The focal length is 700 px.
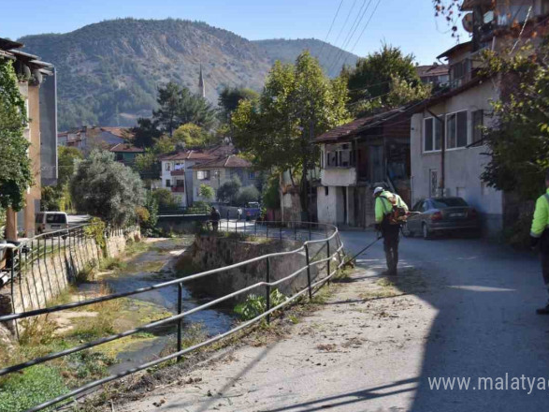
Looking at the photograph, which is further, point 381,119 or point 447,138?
point 381,119

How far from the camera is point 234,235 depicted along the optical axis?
39664 mm

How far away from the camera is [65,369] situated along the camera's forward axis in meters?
13.8

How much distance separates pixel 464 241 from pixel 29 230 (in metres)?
23.5

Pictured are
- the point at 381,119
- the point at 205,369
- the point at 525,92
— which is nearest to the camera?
the point at 205,369

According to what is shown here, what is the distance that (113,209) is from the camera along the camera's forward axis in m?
47.5

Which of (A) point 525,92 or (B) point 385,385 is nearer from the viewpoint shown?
(B) point 385,385

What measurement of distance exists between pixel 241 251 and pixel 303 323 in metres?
26.9

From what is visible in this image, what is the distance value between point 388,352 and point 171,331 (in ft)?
43.6

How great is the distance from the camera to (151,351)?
16.9m

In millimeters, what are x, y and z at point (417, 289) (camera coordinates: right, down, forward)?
(2580, 1509, 12733)

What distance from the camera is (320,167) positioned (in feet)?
166

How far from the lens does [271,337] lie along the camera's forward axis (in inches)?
360

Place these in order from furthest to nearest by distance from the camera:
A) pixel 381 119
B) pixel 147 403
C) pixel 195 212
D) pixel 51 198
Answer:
1. pixel 195 212
2. pixel 51 198
3. pixel 381 119
4. pixel 147 403

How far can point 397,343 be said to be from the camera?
8400 mm

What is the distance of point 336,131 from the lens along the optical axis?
45.1 m

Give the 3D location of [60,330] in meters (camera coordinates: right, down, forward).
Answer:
(-6.16, 3.57, 20.21)

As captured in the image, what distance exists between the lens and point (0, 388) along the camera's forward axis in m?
11.2

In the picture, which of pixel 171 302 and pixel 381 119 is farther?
pixel 381 119

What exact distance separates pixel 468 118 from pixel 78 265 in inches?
736

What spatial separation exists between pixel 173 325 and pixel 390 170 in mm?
23945

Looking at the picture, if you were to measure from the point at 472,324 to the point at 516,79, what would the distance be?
481 inches

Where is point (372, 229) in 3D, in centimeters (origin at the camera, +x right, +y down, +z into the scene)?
(524, 127, 3769)
